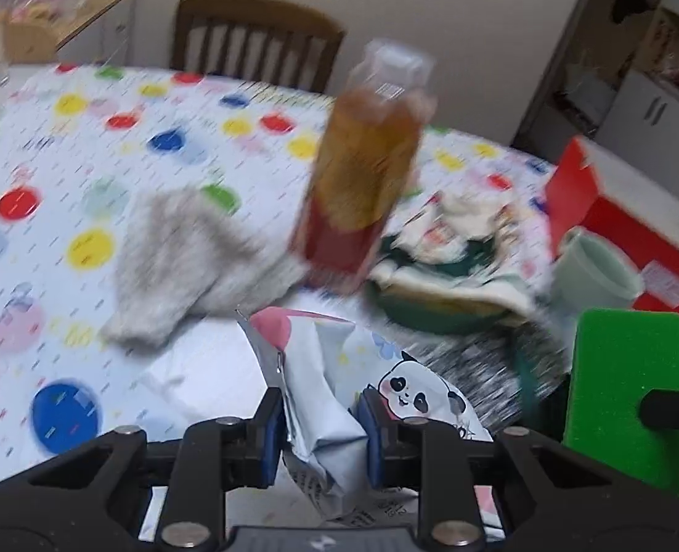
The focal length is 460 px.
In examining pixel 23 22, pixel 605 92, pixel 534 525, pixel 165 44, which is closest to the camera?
pixel 534 525

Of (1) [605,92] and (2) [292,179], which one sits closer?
(2) [292,179]

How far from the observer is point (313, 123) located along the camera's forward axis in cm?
57.9

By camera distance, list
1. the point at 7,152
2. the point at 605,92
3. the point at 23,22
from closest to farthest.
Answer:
the point at 7,152 → the point at 23,22 → the point at 605,92

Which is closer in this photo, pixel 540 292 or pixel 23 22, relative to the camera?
pixel 540 292

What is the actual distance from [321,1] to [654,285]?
1.08m

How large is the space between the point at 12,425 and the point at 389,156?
0.28 metres

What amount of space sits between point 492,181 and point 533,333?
0.34 metres

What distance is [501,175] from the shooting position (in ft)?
2.10

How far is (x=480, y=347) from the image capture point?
33.8cm

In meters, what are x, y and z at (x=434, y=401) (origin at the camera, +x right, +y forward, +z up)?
(0.035, 0.163, -0.046)

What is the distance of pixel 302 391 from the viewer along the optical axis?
12.8 centimetres

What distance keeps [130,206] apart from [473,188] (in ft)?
1.37

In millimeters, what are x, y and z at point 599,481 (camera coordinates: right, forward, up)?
(48, 68, -37)

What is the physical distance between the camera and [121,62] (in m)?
1.01

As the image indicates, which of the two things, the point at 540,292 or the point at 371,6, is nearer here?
the point at 540,292

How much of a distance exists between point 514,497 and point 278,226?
35.3 cm

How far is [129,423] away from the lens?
23.7 centimetres

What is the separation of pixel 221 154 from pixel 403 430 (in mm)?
424

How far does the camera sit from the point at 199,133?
487mm

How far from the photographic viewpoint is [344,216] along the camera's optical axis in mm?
315

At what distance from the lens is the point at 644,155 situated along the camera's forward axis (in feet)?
6.83

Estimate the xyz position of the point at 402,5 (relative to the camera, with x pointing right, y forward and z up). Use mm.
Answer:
(183, 1137, 763)
